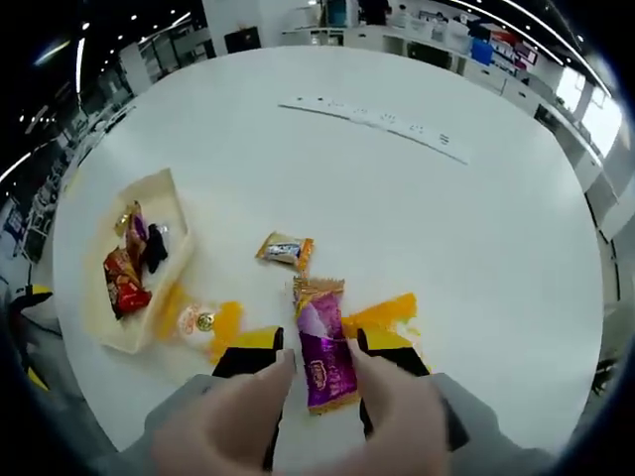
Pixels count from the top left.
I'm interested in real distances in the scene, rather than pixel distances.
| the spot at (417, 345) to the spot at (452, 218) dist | 0.12 metres |
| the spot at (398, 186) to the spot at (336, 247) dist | 0.09 metres |
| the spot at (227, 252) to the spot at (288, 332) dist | 0.08 metres |
